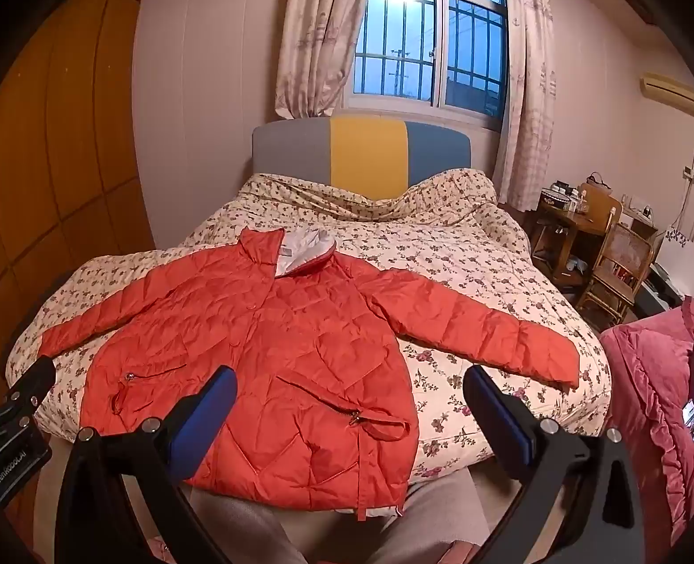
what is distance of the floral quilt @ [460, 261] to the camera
Approx. 70.0 centimeters.
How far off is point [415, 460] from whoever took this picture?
Approx. 29.3 centimeters.
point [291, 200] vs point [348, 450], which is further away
Point [291, 200].
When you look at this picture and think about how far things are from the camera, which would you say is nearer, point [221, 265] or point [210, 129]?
Point [221, 265].
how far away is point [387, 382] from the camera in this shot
Approx. 34.3 centimeters.
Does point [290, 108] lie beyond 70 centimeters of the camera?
Yes.
